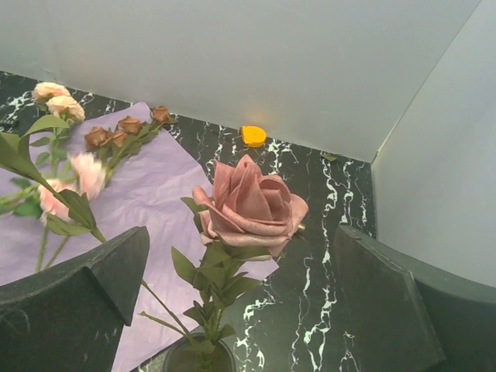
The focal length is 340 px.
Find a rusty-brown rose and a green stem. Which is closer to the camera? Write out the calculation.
Rusty-brown rose: at (98, 137), depth ≈ 70.1 cm
Green stem: at (59, 249), depth ≈ 57.8 cm
Comparison: 57.8 < 70.1
Closer to the camera: green stem
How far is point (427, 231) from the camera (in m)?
0.53
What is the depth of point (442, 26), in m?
0.60
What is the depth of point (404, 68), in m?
0.67
